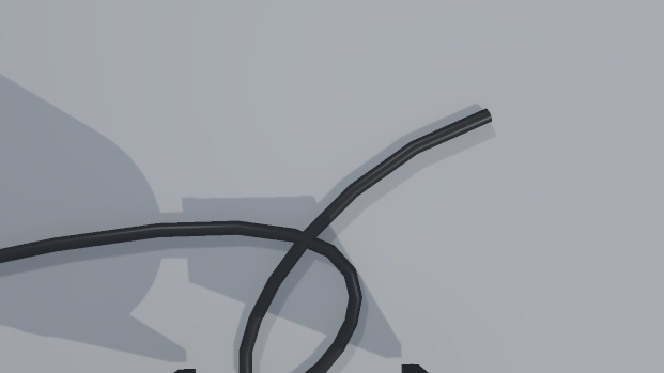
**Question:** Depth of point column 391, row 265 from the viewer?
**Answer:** About 5 in.

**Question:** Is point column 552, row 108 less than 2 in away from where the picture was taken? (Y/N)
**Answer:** N.

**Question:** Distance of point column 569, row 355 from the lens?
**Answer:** About 5 in.

